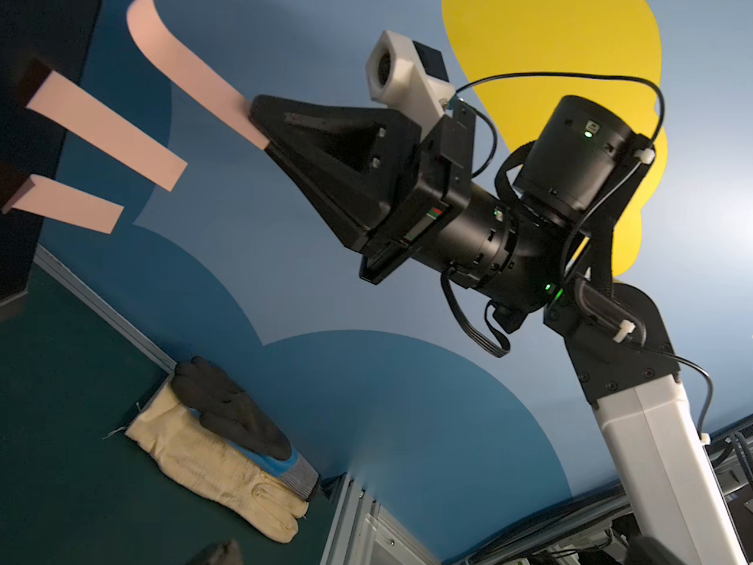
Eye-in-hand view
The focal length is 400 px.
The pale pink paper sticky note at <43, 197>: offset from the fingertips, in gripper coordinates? Shift 19.8 centimetres to the left, 5.0 centimetres up and 14.3 centimetres forward.
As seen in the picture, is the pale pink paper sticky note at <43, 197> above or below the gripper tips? The pale pink paper sticky note at <43, 197> appears above the gripper tips in the picture.
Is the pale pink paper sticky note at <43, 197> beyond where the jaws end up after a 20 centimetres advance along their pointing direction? no
